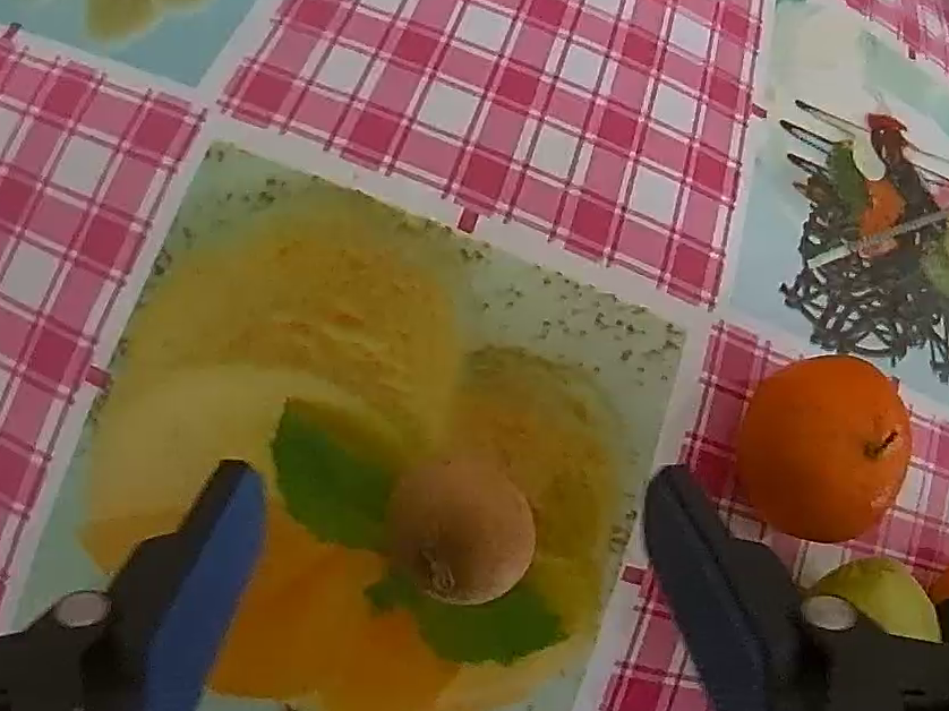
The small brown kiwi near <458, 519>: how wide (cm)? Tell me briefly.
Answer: The small brown kiwi near <458, 519> is approximately 2.5cm in width.
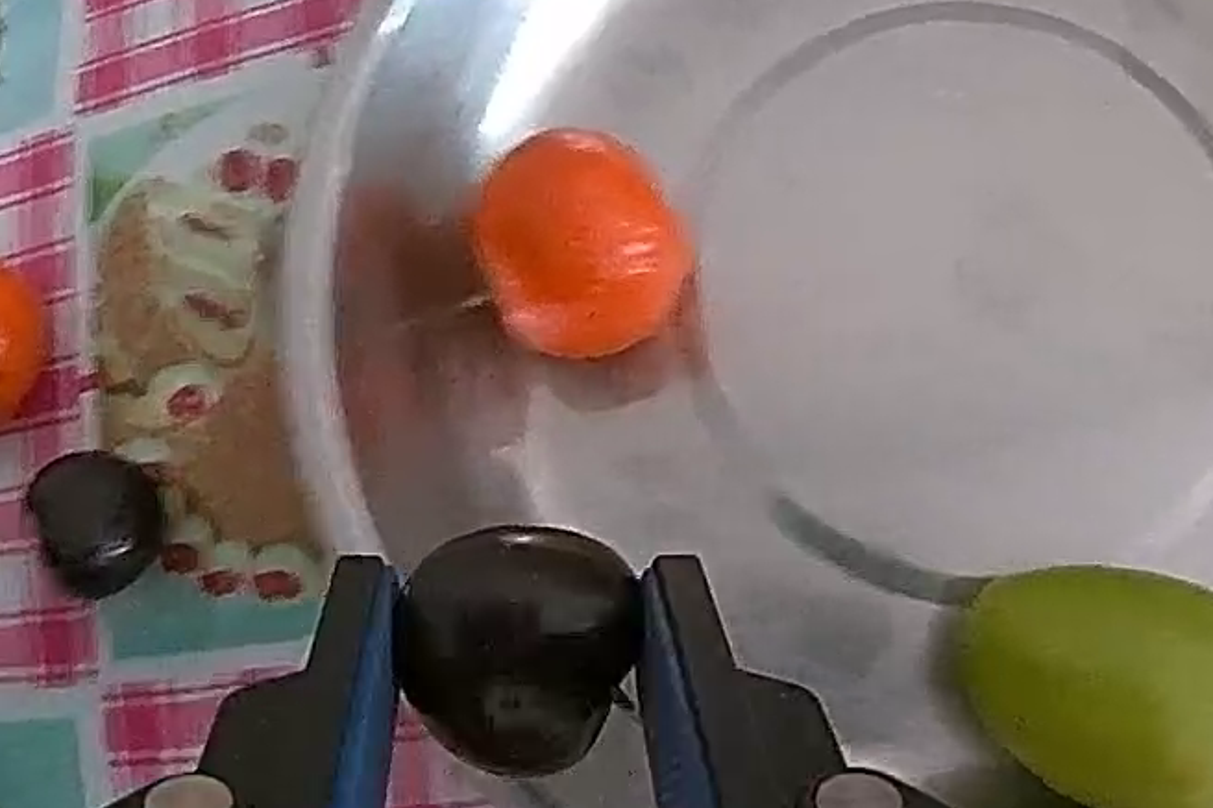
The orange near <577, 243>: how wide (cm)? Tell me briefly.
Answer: The orange near <577, 243> is approximately 3.1cm in width.
